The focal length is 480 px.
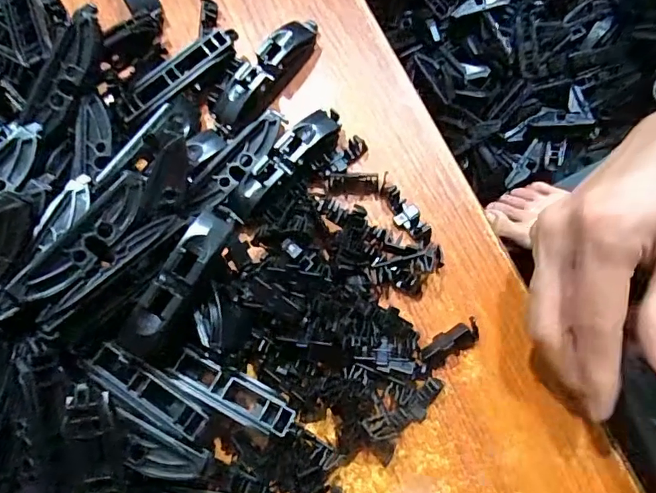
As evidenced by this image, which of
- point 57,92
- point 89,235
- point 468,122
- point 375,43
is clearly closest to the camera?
point 89,235

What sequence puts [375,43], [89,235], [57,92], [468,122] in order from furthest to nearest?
[468,122] > [375,43] > [57,92] > [89,235]

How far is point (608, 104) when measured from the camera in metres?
0.59

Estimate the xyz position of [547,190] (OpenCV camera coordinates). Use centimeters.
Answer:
(24.0, -6.1, 52.7)

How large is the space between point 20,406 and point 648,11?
0.77 meters

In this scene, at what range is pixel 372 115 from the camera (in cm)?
27.1

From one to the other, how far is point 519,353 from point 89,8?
0.28 meters

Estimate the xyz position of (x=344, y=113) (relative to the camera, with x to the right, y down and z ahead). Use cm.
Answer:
(0.9, -7.5, 27.2)

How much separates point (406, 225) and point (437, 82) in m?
0.39

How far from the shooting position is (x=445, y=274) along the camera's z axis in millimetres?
244

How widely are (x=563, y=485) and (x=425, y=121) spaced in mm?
191

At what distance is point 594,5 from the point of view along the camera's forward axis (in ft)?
2.07

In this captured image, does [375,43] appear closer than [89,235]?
No

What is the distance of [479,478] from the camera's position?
22.1 centimetres

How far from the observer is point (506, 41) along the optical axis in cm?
60.2

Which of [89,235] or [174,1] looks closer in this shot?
[89,235]

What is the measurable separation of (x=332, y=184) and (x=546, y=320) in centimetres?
12.6

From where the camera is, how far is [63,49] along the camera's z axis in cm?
24.4

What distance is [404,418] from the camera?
230 millimetres

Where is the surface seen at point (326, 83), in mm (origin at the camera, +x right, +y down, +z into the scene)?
(-1, -94, 278)

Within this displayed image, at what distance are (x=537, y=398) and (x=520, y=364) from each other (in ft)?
0.06

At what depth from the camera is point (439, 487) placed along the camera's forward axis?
0.22 metres

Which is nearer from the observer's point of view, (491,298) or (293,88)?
(491,298)
